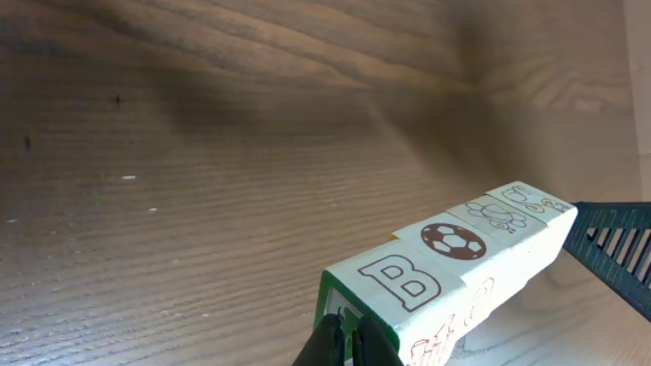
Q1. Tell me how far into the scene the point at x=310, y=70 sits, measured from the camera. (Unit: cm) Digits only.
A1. 24.9

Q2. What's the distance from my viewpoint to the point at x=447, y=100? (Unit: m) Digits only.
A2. 0.332

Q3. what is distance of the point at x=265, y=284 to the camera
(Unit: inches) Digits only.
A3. 8.6

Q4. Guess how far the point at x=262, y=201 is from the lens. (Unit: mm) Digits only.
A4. 222

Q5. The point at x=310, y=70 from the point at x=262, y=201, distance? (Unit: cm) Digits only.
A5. 8.9

